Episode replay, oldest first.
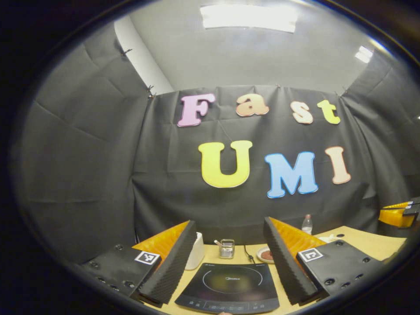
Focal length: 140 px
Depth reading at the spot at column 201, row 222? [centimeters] 82.6 cm
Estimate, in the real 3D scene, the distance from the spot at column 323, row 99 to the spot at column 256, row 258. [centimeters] 173.1 cm
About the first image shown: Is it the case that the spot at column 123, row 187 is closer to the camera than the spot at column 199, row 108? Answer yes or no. yes
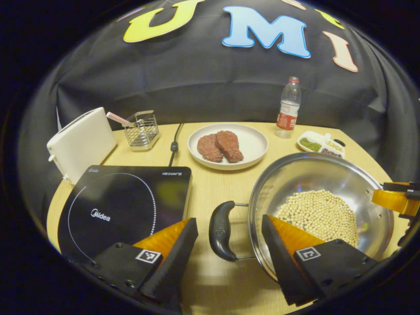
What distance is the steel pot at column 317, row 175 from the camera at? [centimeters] 22.0 cm
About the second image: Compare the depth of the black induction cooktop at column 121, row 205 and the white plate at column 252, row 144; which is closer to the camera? the black induction cooktop
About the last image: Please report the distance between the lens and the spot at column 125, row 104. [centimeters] 48.2 cm
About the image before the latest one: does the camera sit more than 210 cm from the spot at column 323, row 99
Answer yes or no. no
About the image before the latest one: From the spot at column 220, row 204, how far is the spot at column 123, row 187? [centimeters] 68.3 cm
